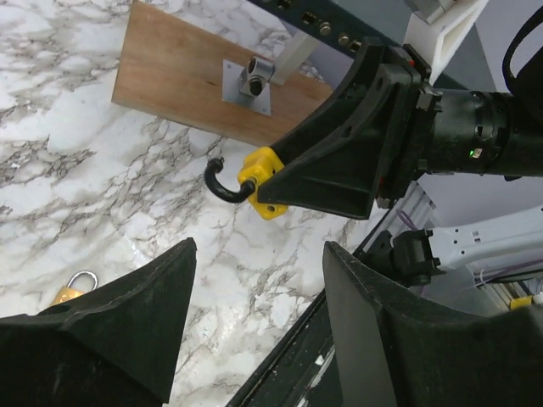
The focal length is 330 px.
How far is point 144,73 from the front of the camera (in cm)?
53.0

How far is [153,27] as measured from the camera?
0.57 metres

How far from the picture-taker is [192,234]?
0.49 m

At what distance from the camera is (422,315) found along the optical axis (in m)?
0.07

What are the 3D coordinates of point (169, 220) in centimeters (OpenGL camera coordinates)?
(-15.0, -1.9, -47.6)

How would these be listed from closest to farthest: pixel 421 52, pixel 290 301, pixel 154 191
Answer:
pixel 421 52 → pixel 154 191 → pixel 290 301

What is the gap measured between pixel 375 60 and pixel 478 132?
81mm

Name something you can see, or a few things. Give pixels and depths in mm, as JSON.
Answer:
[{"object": "metal fitting", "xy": [250, 78], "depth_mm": 584}, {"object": "brass padlock", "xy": [72, 287], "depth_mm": 385}, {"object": "yellow padlock", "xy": [269, 158], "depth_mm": 255}, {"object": "wooden board", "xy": [170, 76], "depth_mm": 554}]

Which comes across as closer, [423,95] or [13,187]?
[423,95]

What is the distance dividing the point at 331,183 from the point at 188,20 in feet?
1.89

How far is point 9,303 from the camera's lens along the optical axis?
1.152 ft

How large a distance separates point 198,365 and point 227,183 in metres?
0.27

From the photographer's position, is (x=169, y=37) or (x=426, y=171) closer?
(x=426, y=171)

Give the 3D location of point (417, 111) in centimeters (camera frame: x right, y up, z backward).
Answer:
(8.1, 5.4, -18.6)

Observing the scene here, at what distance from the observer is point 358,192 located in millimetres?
225

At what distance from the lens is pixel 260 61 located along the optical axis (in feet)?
1.88

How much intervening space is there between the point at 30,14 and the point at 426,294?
85.8 cm

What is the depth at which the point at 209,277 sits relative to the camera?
0.48 m
